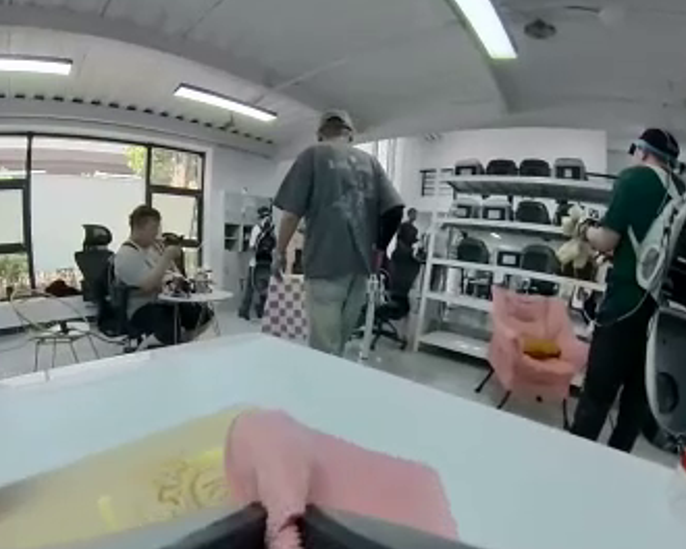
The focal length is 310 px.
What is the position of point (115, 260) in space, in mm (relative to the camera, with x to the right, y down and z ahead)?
(-1618, -169, 1928)

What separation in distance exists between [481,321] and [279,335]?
2.622 m

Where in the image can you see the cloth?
(333, 485)

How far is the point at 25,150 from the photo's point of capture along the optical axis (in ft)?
9.164

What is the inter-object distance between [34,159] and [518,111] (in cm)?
576.6

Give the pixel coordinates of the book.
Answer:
(82, 495)

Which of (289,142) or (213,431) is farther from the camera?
(289,142)

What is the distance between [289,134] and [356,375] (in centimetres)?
530.8

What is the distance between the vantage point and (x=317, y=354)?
0.537 m

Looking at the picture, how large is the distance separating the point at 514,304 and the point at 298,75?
3.092m

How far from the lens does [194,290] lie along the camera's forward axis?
1.981 m

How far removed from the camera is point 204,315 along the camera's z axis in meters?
2.289

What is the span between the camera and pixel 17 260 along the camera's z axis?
9.064ft

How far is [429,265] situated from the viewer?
11.227 ft

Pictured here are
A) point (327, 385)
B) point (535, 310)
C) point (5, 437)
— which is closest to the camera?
point (5, 437)

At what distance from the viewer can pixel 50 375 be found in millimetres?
304

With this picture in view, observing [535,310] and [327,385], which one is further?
[535,310]

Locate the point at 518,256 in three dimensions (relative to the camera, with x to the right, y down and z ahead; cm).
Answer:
(174.8, -22.6, 308.3)

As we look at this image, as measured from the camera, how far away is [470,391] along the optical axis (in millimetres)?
2475
